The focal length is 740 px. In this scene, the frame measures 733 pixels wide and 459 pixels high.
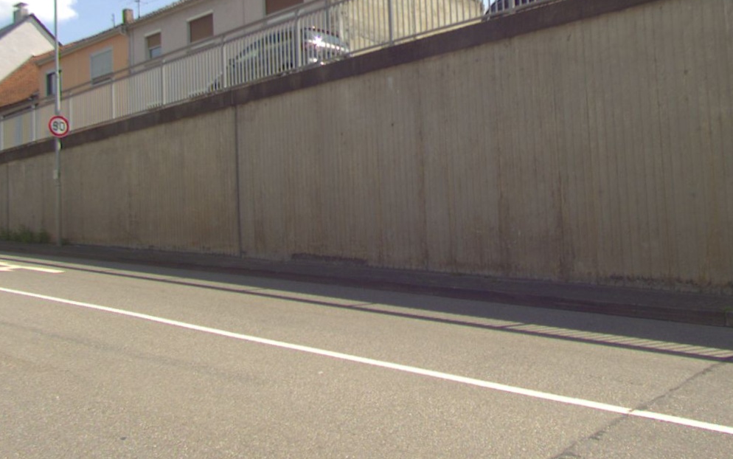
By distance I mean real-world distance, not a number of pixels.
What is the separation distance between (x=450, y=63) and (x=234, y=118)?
18.8 ft

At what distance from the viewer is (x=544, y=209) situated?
1049cm

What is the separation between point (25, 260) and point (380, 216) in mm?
11822

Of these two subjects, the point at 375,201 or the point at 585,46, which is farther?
the point at 375,201

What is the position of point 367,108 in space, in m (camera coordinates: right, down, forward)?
(0.03, -2.08, 12.84)

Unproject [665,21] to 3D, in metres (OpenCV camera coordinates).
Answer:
(3.85, -2.60, 9.17)

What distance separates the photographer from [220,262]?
15.9 meters

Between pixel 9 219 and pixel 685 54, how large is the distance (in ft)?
69.4

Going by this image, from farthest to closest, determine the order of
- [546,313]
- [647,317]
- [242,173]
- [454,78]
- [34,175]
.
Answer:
[34,175]
[242,173]
[454,78]
[546,313]
[647,317]

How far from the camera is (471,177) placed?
446 inches

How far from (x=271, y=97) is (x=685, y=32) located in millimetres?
8046

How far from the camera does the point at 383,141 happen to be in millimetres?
12599

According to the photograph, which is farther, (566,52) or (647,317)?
(566,52)

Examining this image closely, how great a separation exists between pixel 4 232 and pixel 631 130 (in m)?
20.7

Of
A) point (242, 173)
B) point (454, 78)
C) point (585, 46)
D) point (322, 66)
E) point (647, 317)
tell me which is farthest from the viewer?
point (242, 173)

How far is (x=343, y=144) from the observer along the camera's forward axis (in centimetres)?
1329

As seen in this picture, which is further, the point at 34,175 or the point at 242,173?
the point at 34,175

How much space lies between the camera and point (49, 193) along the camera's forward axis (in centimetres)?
2160

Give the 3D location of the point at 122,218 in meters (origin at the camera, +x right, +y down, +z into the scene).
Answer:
(-6.13, -0.30, 18.77)

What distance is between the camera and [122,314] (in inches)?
394

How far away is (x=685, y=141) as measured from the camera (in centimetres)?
906

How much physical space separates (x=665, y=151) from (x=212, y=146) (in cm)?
993

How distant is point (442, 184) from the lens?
11726 millimetres
